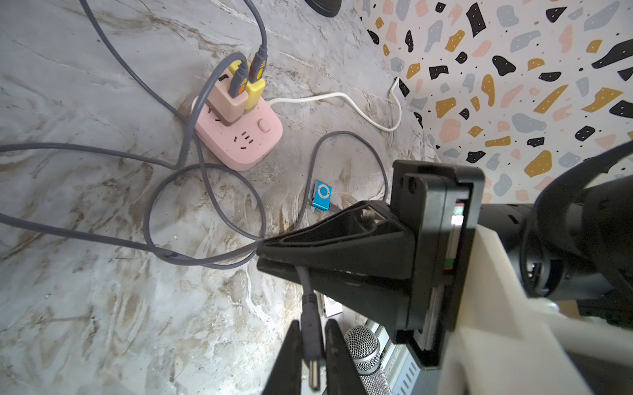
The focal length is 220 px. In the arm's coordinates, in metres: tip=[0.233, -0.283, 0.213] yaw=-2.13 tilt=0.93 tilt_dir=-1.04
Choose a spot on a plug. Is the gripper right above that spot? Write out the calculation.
Plug: pixel (312, 342)
Spot straight below the gripper: (312, 331)
Offset right in the picture: about -0.007 m
Offset up in the picture: about -0.002 m
Picture right, in the arm's axes = (cos(yaw), sin(yaw)) = (cos(-2.13), sin(-2.13)) = (-0.531, -0.848)
Picture up, in the arm's axes = (-sin(yaw), cos(yaw)) = (0.848, -0.531)
Move = offset right * picture right + offset up * picture up = -0.007 * (-0.531, -0.848) + (-0.002) * (0.848, -0.531) = (0.002, 0.007) m
New position = tip + move = (0.233, -0.283) + (0.002, 0.007) = (0.235, -0.276) m
Distance to move = sqrt(0.002^2 + 0.007^2) = 0.007 m
Lined up (within 0.02 m)? 0.007 < 0.02, so yes
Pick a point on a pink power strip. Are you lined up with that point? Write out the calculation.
Pink power strip: pixel (247, 143)
Spot straight below the gripper: (312, 331)
Offset right in the picture: about 0.003 m
Offset up in the picture: about 0.180 m
Picture right, in the arm's axes = (cos(yaw), sin(yaw)) = (cos(-2.13), sin(-2.13)) = (-0.531, -0.848)
Picture up, in the arm's axes = (-sin(yaw), cos(yaw)) = (0.848, -0.531)
Move = offset right * picture right + offset up * picture up = 0.003 * (-0.531, -0.848) + 0.180 * (0.848, -0.531) = (0.151, -0.098) m
New position = tip + move = (0.233, -0.283) + (0.151, -0.098) = (0.384, -0.381) m
Distance to move = sqrt(0.151^2 + (-0.098)^2) = 0.180 m
Lined up (within 0.02 m)? 0.180 >= 0.02, so no
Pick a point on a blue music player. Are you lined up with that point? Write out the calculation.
Blue music player: pixel (321, 195)
Spot straight below the gripper: (312, 331)
Offset right in the picture: about 0.127 m
Offset up in the picture: about 0.142 m
Picture right, in the arm's axes = (cos(yaw), sin(yaw)) = (cos(-2.13), sin(-2.13)) = (-0.531, -0.848)
Picture up, in the arm's axes = (-sin(yaw), cos(yaw)) = (0.848, -0.531)
Move = offset right * picture right + offset up * picture up = 0.127 * (-0.531, -0.848) + 0.142 * (0.848, -0.531) = (0.053, -0.183) m
New position = tip + move = (0.233, -0.283) + (0.053, -0.183) = (0.286, -0.466) m
Distance to move = sqrt(0.053^2 + (-0.183)^2) = 0.191 m
Lined up (within 0.02 m)? 0.191 >= 0.02, so no
